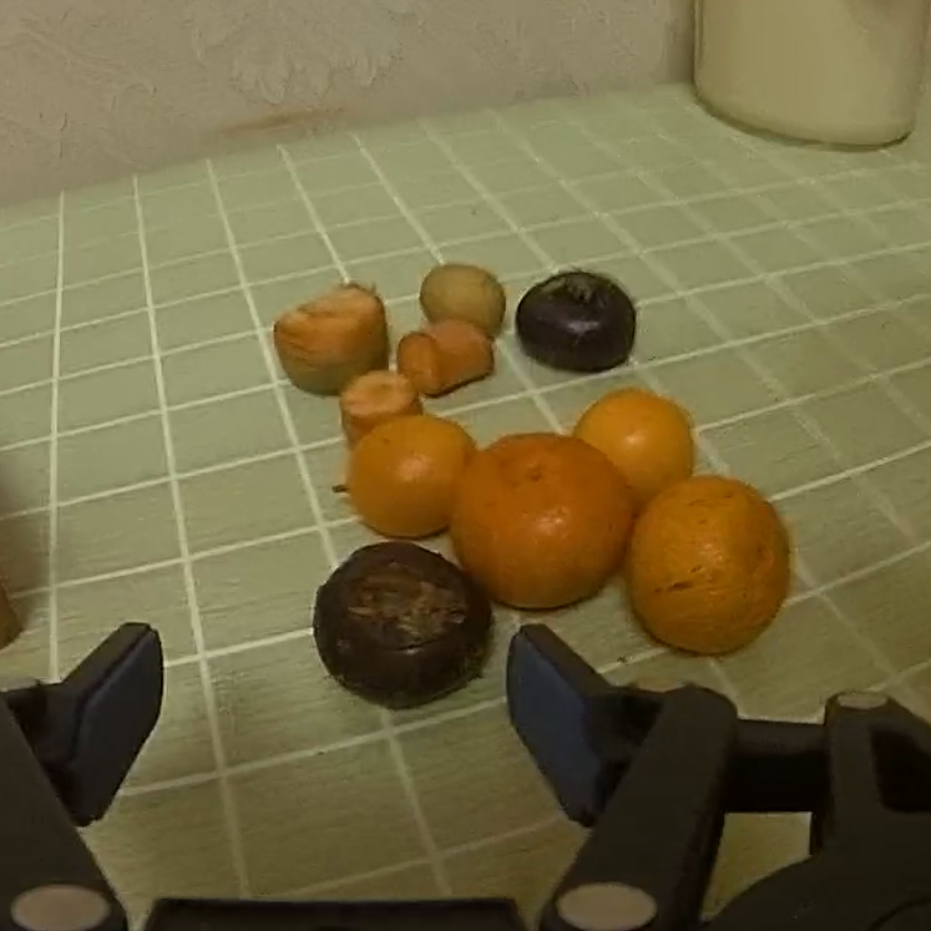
With y measured upward from the image's bottom edge, which of the dark round fruit seen at (403, 625) or the small greenish fruit seen at (464, 297) comes first when sorting by y descending?
1) the small greenish fruit 2) the dark round fruit
-> 1
If someone wrongly assumed the dark round fruit seen at (403, 625) and the small greenish fruit seen at (464, 297) were equally far from the camera, would they underestimate or overestimate how big the dark round fruit seen at (403, 625) is compared with the small greenish fruit seen at (464, 297)?
1) overestimate 2) underestimate
-> 1
By the rule that equal-sized things look smaller with distance, which of two equal-sized objects at these positions would seem largest, the small greenish fruit seen at (464, 297) or the dark round fruit seen at (403, 625)?
1) the small greenish fruit 2) the dark round fruit
-> 2
In image coordinates where y increases downward, which object has the smaller y value: the dark round fruit seen at (403, 625) or the small greenish fruit seen at (464, 297)?
1) the small greenish fruit 2) the dark round fruit
-> 1
